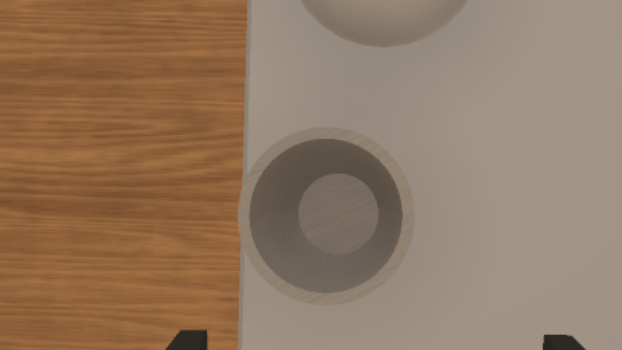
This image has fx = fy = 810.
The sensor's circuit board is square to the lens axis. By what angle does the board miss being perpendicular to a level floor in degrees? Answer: 83 degrees
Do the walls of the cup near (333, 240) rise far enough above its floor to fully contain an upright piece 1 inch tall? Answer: yes
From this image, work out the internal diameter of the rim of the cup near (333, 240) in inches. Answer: 2 inches
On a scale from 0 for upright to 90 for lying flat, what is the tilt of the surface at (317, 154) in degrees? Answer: 12 degrees
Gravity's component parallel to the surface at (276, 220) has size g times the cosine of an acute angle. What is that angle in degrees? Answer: 15 degrees
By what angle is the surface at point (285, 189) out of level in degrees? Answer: 74 degrees
